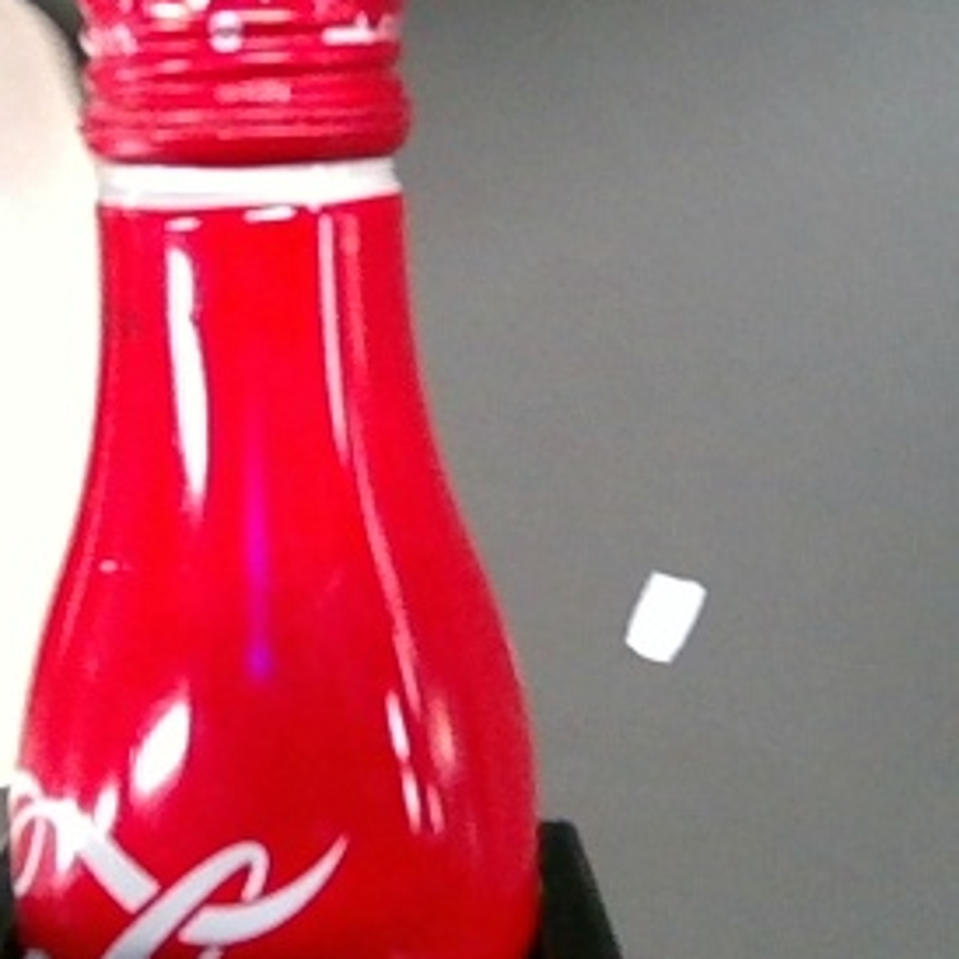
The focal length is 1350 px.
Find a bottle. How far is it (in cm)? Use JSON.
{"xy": [271, 789], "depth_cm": 10.2}
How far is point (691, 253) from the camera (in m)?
0.46
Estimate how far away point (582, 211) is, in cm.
46.0
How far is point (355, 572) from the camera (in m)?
0.10
